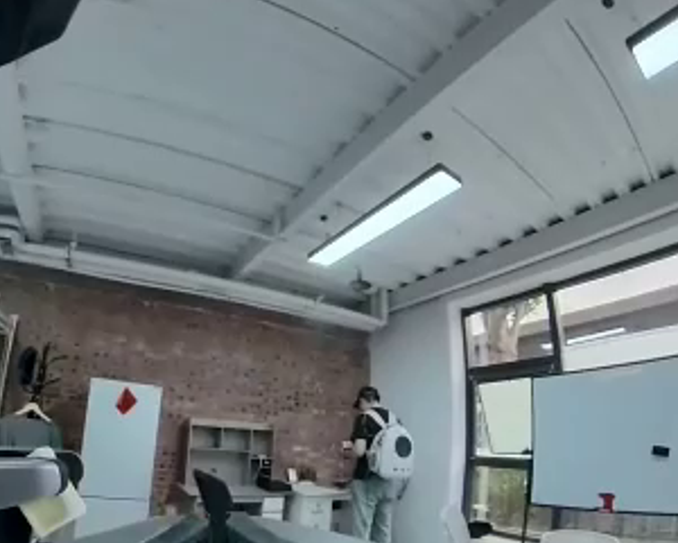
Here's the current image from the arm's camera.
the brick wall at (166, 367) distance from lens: 9 feet
